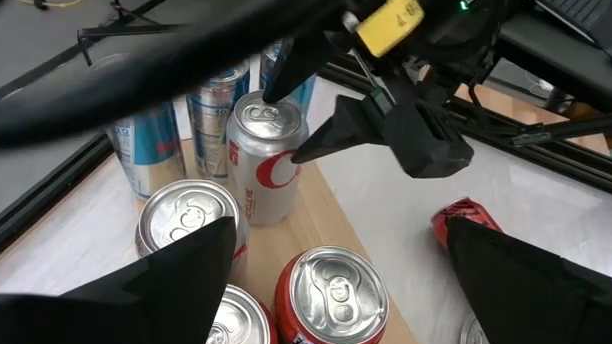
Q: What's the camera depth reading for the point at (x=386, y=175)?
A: 45 centimetres
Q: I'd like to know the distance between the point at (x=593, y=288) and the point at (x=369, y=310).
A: 12 centimetres
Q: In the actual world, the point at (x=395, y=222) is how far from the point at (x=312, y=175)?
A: 12 centimetres
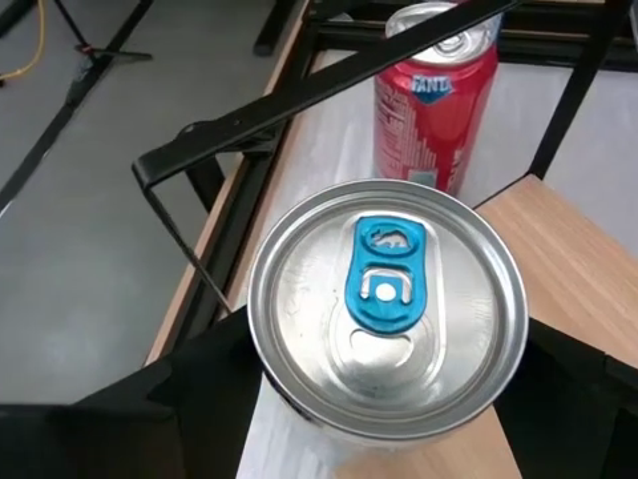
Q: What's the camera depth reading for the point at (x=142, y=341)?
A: 121 centimetres
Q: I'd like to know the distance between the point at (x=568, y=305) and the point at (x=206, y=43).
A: 204 centimetres
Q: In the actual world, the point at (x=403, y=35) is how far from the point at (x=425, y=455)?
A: 17 centimetres
